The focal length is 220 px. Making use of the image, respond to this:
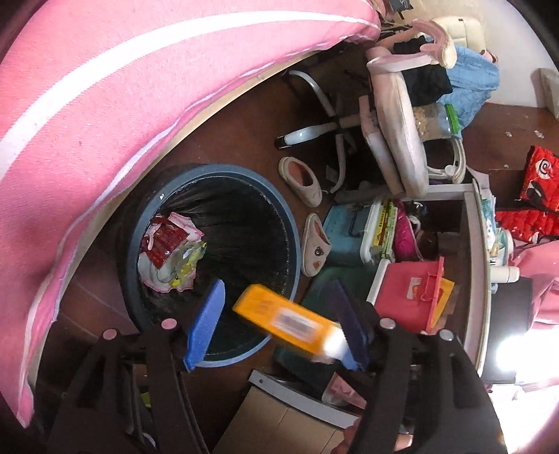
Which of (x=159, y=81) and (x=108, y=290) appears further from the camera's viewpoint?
(x=108, y=290)

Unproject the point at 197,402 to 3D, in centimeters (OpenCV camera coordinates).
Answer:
(-26.2, 57.3, 49.9)

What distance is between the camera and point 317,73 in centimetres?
88.9

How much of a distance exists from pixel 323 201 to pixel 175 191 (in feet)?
2.727

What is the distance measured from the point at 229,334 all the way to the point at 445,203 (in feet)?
3.225

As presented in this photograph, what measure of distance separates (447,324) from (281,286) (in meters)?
0.575

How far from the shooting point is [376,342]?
73 mm

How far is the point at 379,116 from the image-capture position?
1.524 ft

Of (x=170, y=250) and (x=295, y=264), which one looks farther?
(x=170, y=250)

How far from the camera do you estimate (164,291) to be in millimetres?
421

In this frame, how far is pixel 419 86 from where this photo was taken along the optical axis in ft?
1.734

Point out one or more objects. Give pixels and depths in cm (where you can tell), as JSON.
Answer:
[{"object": "pink basket", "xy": [408, 290], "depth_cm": 57.5}, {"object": "office chair", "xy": [395, 122], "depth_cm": 43.9}, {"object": "teal box", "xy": [346, 226], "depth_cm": 89.3}, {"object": "round blue bin", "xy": [210, 265], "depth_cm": 49.3}, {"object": "pink striped bed", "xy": [104, 87]}]

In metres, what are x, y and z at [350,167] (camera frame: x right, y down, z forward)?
(0.371, -0.309, 1.021)

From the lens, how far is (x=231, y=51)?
4.14 inches

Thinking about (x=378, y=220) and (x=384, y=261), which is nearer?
(x=384, y=261)

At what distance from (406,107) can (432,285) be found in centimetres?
52.3

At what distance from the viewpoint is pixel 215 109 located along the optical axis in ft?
0.956

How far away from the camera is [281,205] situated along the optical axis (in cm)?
33.4
